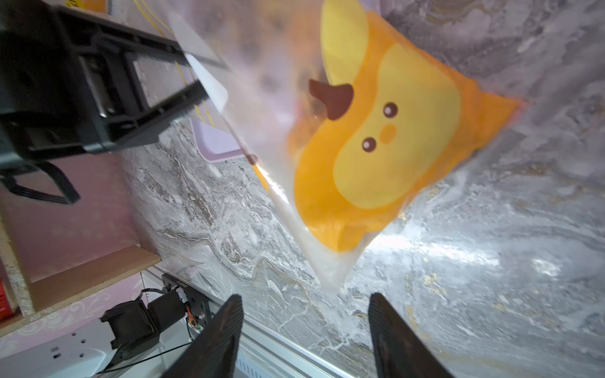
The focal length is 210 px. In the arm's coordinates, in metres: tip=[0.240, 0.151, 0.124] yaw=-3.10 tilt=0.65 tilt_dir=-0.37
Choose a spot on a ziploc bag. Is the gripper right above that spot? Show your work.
Ziploc bag: pixel (354, 120)
Where the gripper would land: (379, 221)
Error right in the picture ≈ 0.001 m
Error up in the picture ≈ 0.077 m
Picture right, in the arm's axes = (cos(yaw), sin(yaw)) = (cos(-3.10), sin(-3.10)) = (-0.999, -0.042)
Picture up, in the arm's axes = (-sin(yaw), cos(yaw)) = (0.042, -0.999)
Move = error right × picture right + error up × picture up = 0.001 × (-0.999, -0.042) + 0.077 × (0.042, -0.999) = (0.002, -0.077) m
New position = tip + move = (0.240, 0.151) + (0.002, -0.077) = (0.242, 0.074) m
Distance to move = √(0.002² + (-0.077)²) = 0.077 m
Lined up (within 0.02 m)? 0.077 ≥ 0.02, so no
